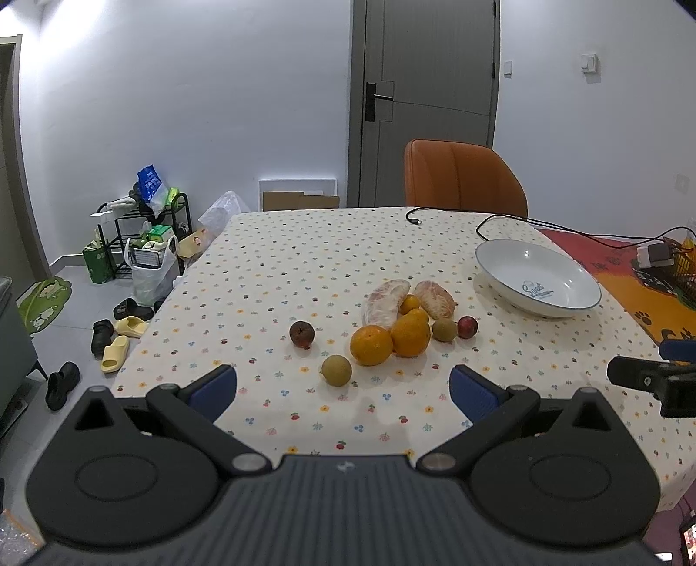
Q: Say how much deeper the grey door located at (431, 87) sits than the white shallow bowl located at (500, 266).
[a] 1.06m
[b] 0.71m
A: a
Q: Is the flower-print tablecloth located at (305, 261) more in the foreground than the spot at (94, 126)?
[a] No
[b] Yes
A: b
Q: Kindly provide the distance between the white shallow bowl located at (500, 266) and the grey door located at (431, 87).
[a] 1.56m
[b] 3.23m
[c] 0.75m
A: a
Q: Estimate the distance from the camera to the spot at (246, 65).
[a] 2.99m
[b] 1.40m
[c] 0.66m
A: b
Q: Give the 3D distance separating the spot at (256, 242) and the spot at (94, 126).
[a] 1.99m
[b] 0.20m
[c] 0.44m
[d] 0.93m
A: a
